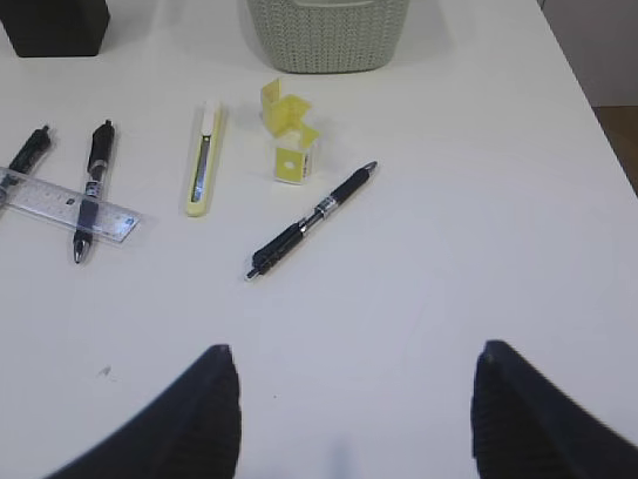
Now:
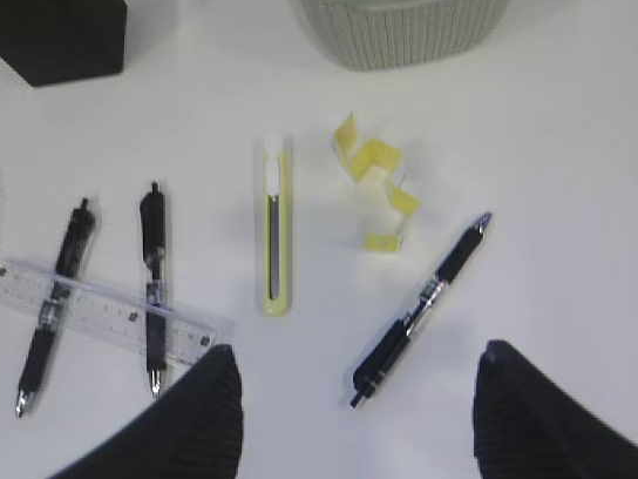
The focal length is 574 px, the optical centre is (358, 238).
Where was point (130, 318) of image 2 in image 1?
[67, 202]
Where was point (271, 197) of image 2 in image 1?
[204, 137]
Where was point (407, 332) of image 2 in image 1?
[302, 230]
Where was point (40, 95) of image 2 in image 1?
[25, 63]
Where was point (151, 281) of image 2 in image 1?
[92, 180]
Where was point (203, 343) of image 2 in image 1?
[128, 223]
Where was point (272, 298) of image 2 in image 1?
[193, 202]
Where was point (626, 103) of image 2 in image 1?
[482, 111]
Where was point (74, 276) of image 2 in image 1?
[25, 173]
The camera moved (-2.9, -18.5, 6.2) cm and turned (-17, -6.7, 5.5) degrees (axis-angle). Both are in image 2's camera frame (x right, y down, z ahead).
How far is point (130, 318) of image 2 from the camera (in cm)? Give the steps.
Same point in image 1: (67, 202)
Lens distortion: small
Without the rotation = (67, 202) rotated by (17, 6.7, -5.5) degrees = (123, 55)
Parallax in y = 55 − 318 = -263 px
Pixels from centre = 55 − 238 = -183 px
Depth = (focal length × move down − pixels from centre × move ahead) ÷ parallax = (574 × (-18.5) − (-183) × 6.2) ÷ (-263) = (-10619 − (-1134.6)) ÷ (-263) = -9484.4 ÷ (-263) = 36.1 cm
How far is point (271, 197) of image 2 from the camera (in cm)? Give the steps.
Same point in image 1: (204, 137)
Lens distortion: small
Without the rotation = (204, 137) rotated by (17, 6.7, -5.5) degrees = (245, -35)
Parallax in y = -35 − 197 = -232 px
Pixels from centre = -35 − 238 = -273 px
Depth = (focal length × move down − pixels from centre × move ahead) ÷ parallax = (574 × (-18.5) − (-273) × 6.2) ÷ (-232) = (-10619 − (-1692.6)) ÷ (-232) = -8926.4 ÷ (-232) = 38.5 cm
